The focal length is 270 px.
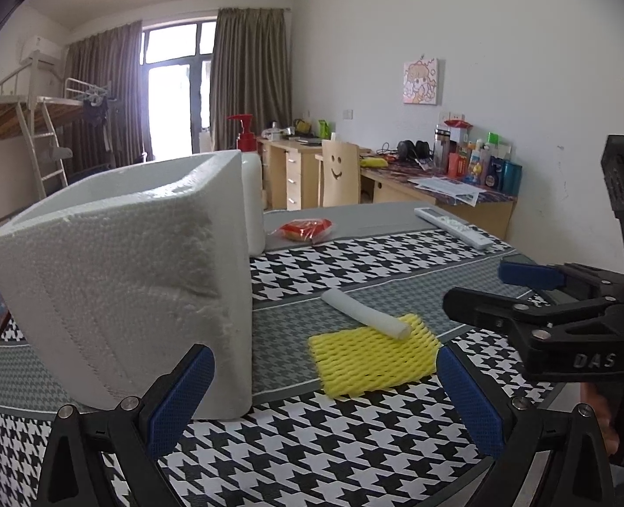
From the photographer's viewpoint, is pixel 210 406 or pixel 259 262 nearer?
pixel 210 406

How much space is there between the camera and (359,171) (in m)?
1.076

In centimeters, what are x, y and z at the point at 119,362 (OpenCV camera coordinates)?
(-11.8, 6.3, 12.2)

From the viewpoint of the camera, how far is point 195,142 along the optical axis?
3.364 m

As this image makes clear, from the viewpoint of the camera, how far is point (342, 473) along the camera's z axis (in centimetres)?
13.0

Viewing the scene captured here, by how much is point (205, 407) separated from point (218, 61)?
13.052 feet

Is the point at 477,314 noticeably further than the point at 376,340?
No

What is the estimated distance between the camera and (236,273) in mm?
181

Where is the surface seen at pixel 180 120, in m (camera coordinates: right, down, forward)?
(-1.861, -1.888, 3.142)

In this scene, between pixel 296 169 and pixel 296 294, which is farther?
pixel 296 169

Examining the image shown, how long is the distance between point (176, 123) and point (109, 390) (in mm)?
3987

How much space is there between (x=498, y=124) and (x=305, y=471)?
1.395 m

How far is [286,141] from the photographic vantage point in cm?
248.7

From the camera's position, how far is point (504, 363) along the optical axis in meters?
0.200

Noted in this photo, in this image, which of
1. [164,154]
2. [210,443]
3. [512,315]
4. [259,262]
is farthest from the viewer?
[164,154]

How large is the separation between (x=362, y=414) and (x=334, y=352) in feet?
0.195

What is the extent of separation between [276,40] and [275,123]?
4.424ft

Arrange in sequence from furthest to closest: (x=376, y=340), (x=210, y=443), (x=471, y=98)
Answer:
(x=471, y=98), (x=376, y=340), (x=210, y=443)

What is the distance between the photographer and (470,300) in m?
0.123

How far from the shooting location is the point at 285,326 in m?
0.261

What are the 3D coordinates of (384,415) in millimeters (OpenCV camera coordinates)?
(53, 121, 170)

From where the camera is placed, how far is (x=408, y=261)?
38.0 centimetres

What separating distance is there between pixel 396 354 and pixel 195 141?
3.977m
